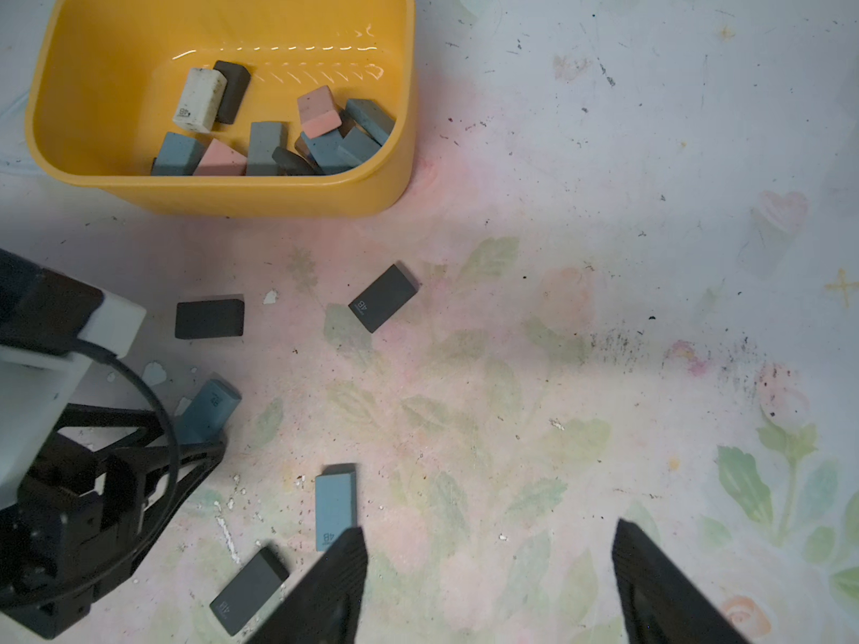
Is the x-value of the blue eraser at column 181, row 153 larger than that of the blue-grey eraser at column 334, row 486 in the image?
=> no
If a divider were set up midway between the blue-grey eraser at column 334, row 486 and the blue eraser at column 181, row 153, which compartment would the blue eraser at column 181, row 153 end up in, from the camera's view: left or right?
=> left
